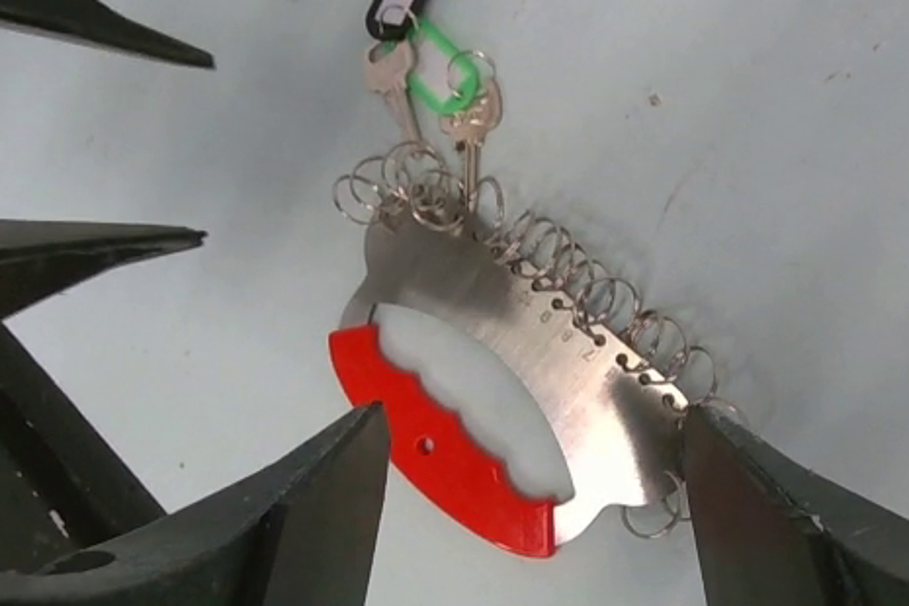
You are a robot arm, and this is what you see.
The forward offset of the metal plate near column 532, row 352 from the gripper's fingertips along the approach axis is 8cm.
